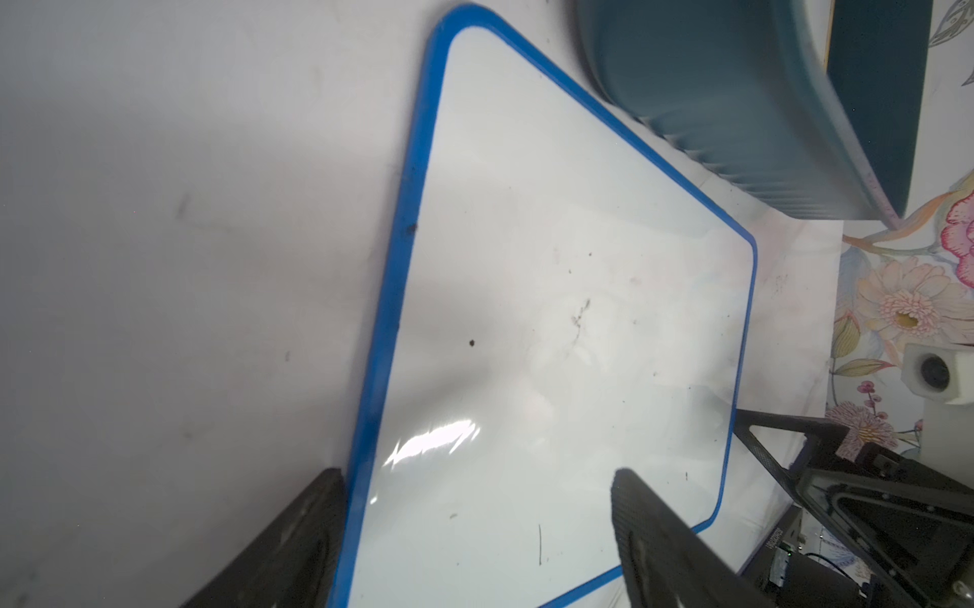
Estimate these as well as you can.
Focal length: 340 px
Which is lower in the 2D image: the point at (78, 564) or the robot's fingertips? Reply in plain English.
The point at (78, 564) is lower in the 2D image.
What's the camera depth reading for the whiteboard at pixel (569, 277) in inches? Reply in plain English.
Relative to the camera, the whiteboard at pixel (569, 277) sits at a depth of 5.8 in.
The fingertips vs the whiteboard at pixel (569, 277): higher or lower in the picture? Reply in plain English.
The fingertips are lower in the picture.
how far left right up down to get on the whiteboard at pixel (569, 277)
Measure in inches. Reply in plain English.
For a straight-on approach to the whiteboard at pixel (569, 277), shift the end effector 1.5 in right and 1.1 in up.
